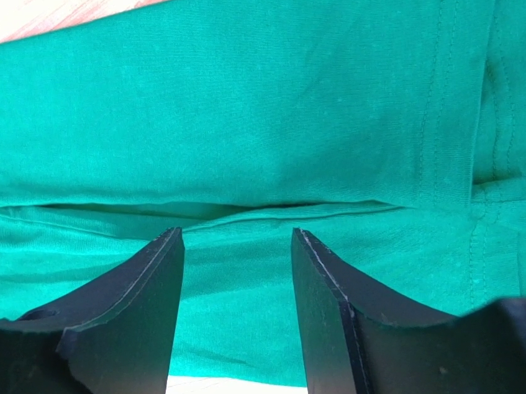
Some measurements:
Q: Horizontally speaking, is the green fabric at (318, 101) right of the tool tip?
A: yes
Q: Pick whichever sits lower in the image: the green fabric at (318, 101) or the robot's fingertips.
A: the robot's fingertips
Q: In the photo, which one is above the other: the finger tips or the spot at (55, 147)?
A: the spot at (55, 147)
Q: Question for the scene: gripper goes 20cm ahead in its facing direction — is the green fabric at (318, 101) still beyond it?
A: no
